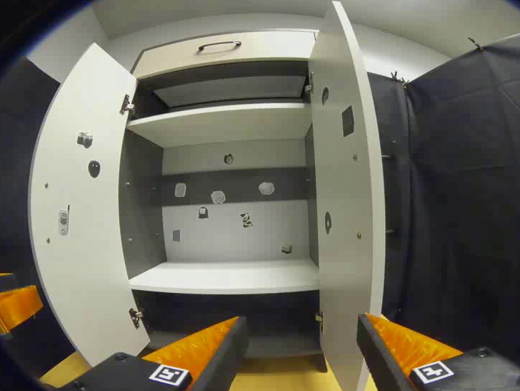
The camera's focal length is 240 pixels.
Give the depth of the white shoe cabinet near x=227, y=276 relative to the camera.
(1) 108 cm (2) 224 cm (3) 462 cm (4) 52 cm
=> 4
how far apart the white shoe cabinet near x=227, y=276 and pixel x=135, y=313
(1) 19 cm (2) 28 cm
=> 2
depth from camera for pixel x=455, y=283
(1) 41 cm (2) 129 cm (3) 88 cm (4) 60 cm
=> 4
distance from camera to pixel x=166, y=163?
(1) 149 cm (2) 77 cm
=> 2
Pixel x=285, y=302 and pixel x=135, y=313: which is further from the camera?
(1) pixel x=285, y=302 (2) pixel x=135, y=313
=> 1
